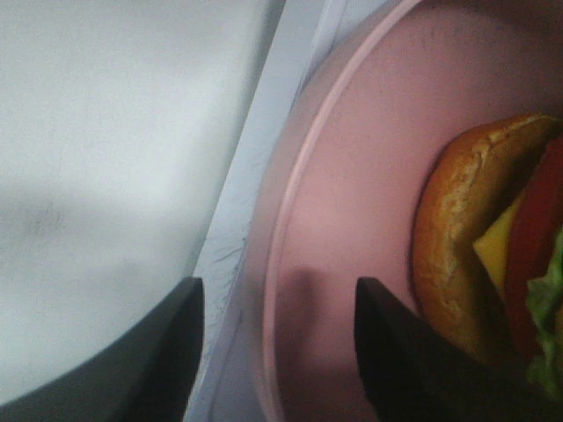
(1) Relative to the burger at pixel (471, 255), does the gripper go away from or toward it when sliding slightly right in the camera's view?
Solution: toward
(2) To close up the packing gap between the gripper and the burger at pixel (471, 255), which direction should the burger at pixel (471, 255) be pushed, as seen from the camera, left or right?
Solution: left
